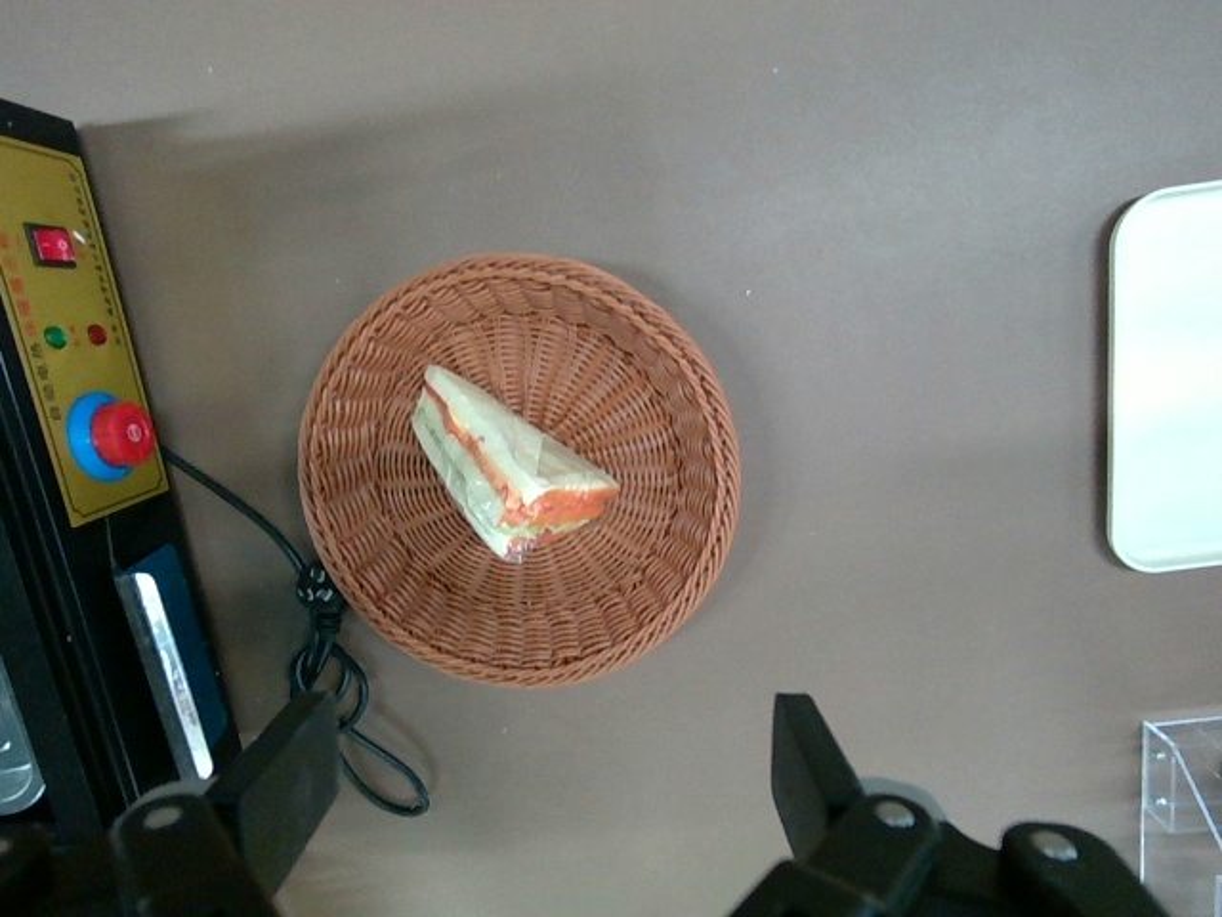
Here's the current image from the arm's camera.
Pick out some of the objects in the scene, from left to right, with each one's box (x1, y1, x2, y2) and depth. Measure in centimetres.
black yellow control box: [0, 136, 166, 525], 45.3 cm
brown wicker basket: [300, 254, 741, 686], 50.7 cm
wrapped sandwich: [412, 365, 619, 562], 41.9 cm
white tray: [1107, 181, 1222, 571], 51.0 cm

